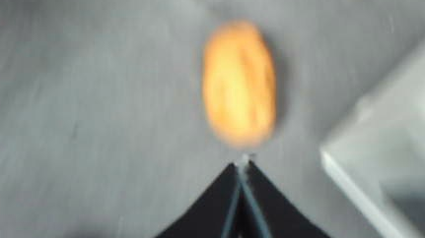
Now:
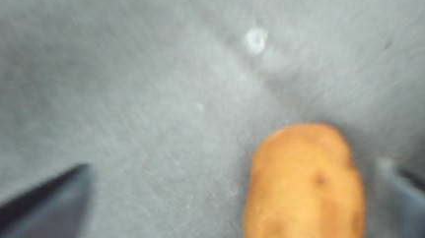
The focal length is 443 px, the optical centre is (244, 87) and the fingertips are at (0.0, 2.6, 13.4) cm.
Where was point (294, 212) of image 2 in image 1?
[230, 76]
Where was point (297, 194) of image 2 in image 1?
[232, 68]
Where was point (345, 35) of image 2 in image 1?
out of view
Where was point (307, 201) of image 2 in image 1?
[238, 71]
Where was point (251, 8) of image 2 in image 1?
out of view
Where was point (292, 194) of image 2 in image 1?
[229, 69]
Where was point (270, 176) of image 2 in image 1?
[215, 62]
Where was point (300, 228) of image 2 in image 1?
[234, 85]
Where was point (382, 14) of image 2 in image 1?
out of view
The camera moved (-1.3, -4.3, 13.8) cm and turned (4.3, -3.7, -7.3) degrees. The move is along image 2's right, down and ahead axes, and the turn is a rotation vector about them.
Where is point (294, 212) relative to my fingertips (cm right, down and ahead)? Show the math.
Match in image 1: (230, 76)
Lens distortion: small
Without the rotation = (230, 76) rotated by (-4.3, 3.7, 7.3) degrees = (258, 109)
Parallax in y = 109 − 212 = -103 px
Pixels from centre = 109 − 87 = 22 px
Depth = (focal length × move down − pixels from centre × move ahead) / parallax = (443 × (-4.3) − 22 × 13.8) / (-103) = (-1904.9 − 303.6) / (-103) = -2208.5 / (-103) = 21.4 cm
Right of the camera = (x − centre x) × depth / focal length = (294 − 244) × 21.4 / 443 = 2.4 cm
Down from the camera = (y − centre y) × depth / focal length = (212 − 87) × 21.4 / 443 = 6.0 cm
Offset = (right, down, depth) − fingertips = (2.4, 6.0, 21.4) − (0.0, 2.6, 13.4) = (2.4, 3.4, 8.0) cm
Between the fingers? no
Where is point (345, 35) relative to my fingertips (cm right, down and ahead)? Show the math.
Match in image 1: out of view, so can't triangulate
Depth by eye ≈ 29.3 cm
Right of the camera = (x − centre x) × depth / focal length = (345 − 244) × 29.3 / 443 = 6.7 cm
Down from the camera = (y − centre y) × depth / focal length = (35 − 87) × 29.3 / 443 = -3.4 cm
Offset = (right, down, depth) − fingertips = (6.7, -3.4, 29.3) − (0.0, 2.6, 13.4) = (6.7, -6.0, 15.9) cm
Between the fingers? no
